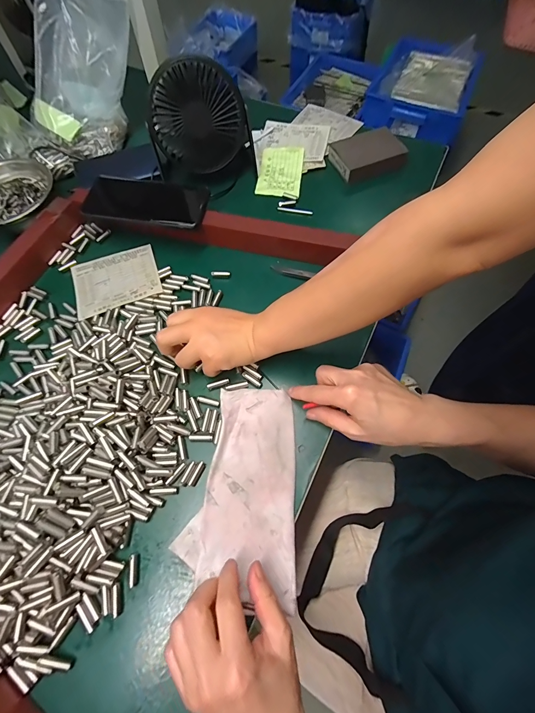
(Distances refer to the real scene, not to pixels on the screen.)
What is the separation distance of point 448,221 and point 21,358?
1.485ft

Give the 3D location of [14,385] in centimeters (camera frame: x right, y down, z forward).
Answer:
(-29.1, 3.3, 36.6)

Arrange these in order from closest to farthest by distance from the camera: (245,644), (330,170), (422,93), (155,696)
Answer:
1. (245,644)
2. (155,696)
3. (330,170)
4. (422,93)

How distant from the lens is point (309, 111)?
0.55m

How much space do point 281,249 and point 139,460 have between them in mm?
303

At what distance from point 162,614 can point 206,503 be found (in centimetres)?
9.3

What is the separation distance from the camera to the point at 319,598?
422 mm

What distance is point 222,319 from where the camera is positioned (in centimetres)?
33.5

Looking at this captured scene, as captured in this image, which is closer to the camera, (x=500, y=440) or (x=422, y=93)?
(x=500, y=440)

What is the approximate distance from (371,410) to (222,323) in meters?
0.17

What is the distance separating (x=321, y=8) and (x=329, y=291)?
1923 mm

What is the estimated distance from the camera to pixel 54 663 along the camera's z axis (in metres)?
0.26

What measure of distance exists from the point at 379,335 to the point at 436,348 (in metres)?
0.41

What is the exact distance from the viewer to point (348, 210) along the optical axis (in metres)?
0.53

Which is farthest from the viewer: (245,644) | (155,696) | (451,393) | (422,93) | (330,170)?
(422,93)

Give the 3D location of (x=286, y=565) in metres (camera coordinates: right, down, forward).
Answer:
(0.017, 0.184, 0.280)

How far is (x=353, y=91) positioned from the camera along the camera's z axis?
1.24 metres

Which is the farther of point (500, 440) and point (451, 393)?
point (451, 393)

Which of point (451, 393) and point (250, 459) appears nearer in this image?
point (250, 459)

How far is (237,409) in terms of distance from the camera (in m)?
0.34

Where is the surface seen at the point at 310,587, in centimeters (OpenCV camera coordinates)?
(5.5, 29.8, 41.0)

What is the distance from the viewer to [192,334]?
1.075 feet

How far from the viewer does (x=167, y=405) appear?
34.5 cm
